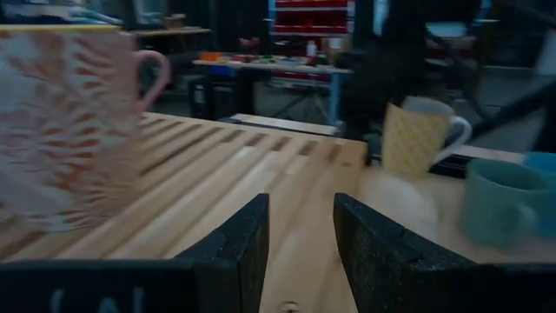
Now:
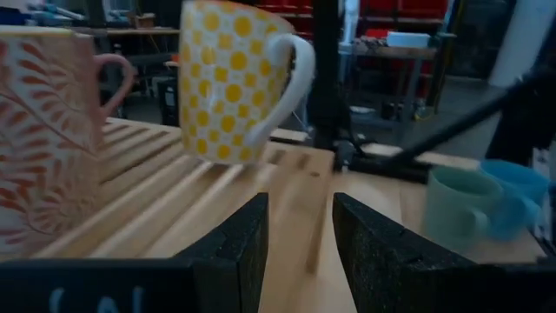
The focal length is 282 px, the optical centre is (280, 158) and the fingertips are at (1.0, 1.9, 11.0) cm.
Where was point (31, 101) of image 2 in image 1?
[83, 91]
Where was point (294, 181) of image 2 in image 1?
[325, 171]
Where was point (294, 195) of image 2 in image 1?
[326, 186]
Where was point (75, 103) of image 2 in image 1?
[120, 94]
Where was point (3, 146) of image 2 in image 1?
[61, 132]
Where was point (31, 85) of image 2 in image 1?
[83, 76]
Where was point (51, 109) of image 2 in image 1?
[100, 99]
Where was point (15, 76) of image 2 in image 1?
[69, 68]
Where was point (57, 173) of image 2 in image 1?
[105, 159]
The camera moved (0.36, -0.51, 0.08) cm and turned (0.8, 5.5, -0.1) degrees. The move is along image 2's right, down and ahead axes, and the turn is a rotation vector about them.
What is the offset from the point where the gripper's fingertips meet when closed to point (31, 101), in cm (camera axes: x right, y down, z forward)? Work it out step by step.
Match in image 1: (83, 91)
Lens distortion: small
Corrected for the turn = (83, 91) rotated by (-0.8, -5.5, 0.1) degrees = (41, 90)
Shift in y = 90 - 101 = -11 px
Pixels from centre = 90 - 158 = -68 px
Depth = (focal length * move down - pixels from centre * move ahead) / shift = (282 * (-0.51) - (-68) * 0.08) / (-11) = (-143.82 - (-5.44)) / (-11) = -138.38 / (-11) = 12.6 cm
Right of the camera ~ -11.3 cm
Down from the camera ~ -2.6 cm
Offset = (right, down, depth) - fingertips = (-11.3, -2.6, 12.6) - (1.0, 1.9, 11.0) = (-12.3, -4.5, 1.6) cm
If I closed now, would that point be between the fingertips? no
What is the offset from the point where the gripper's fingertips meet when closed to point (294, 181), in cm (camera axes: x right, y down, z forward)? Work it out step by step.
Match in image 1: (325, 171)
Lens distortion: small
Corrected for the turn = (325, 171) rotated by (-0.8, -5.5, 0.1) degrees = (298, 175)
Shift in y = 175 - 181 = -6 px, too small to triangulate
Depth ~ 22.4 cm
Right of the camera = (x - centre x) * depth / focal length = (294 - 280) * 22.4 / 282 = 1.1 cm
Down from the camera = (y - centre y) * depth / focal length = (181 - 158) * 22.4 / 282 = 1.8 cm
Offset = (right, down, depth) - fingertips = (1.1, 1.8, 22.4) - (1.0, 1.9, 11.0) = (0.1, -0.1, 11.4) cm
If I closed now, would that point be between the fingertips? no
